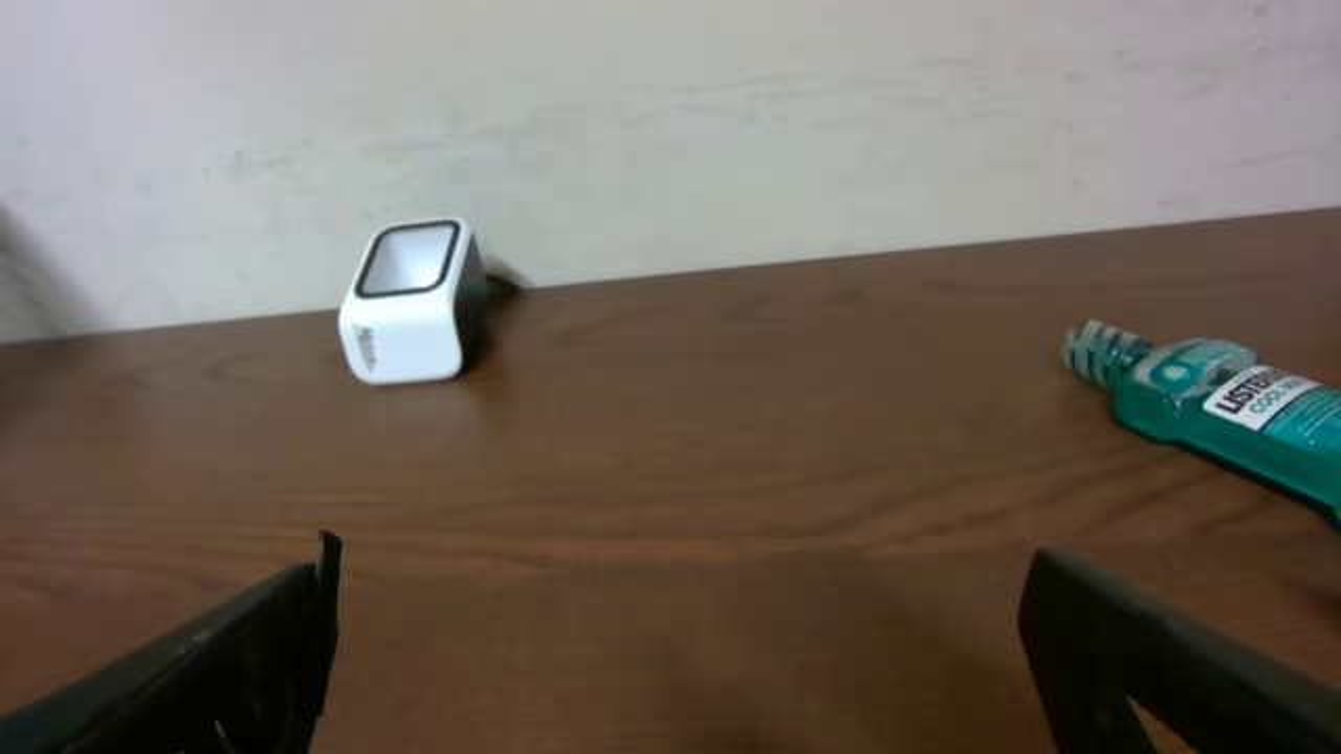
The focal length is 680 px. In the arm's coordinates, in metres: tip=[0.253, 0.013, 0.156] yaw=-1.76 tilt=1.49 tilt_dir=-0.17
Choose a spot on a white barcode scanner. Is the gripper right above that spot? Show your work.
White barcode scanner: at (411, 313)
Going straight down, the gripper lands: below the image
Offset right in the image ~ -0.195 m
Offset up in the image ~ 0.366 m
Image right, in the arm's axes = (cos(yaw), sin(yaw)) = (cos(-1.76), sin(-1.76)) = (-0.188, -0.982)
Image up, in the arm's axes = (-sin(yaw), cos(yaw)) = (0.982, -0.188)
Move = offset right * image right + offset up * image up = -0.195 * (-0.188, -0.982) + 0.366 * (0.982, -0.188) = (0.396, 0.123) m
Target = tip + move = (0.253, 0.013) + (0.396, 0.123) = (0.649, 0.136) m
Distance to move = sqrt(0.396**2 + 0.123**2) = 0.415 m
Lined up (within 0.02 m)? 0.415 >= 0.02, so no
